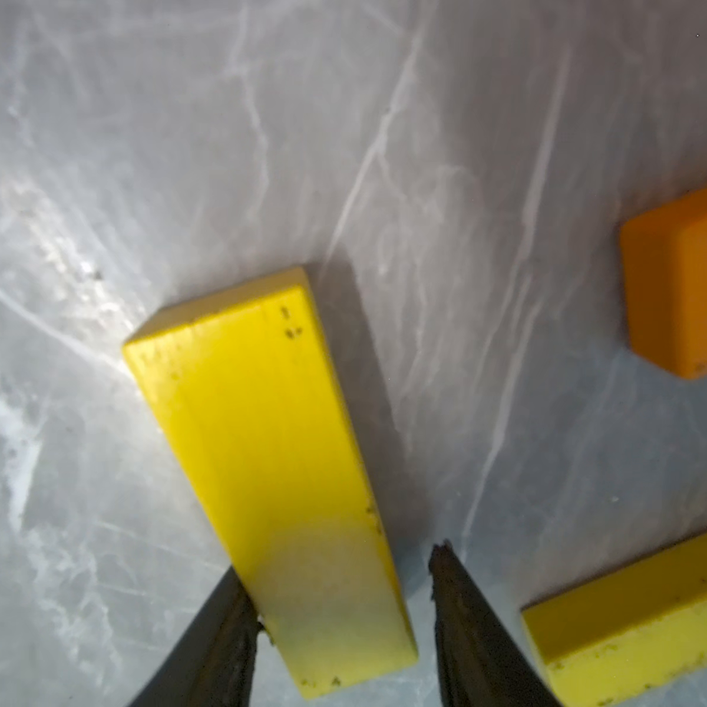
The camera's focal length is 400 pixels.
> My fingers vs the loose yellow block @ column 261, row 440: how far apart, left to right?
Left by 1.5 centimeters
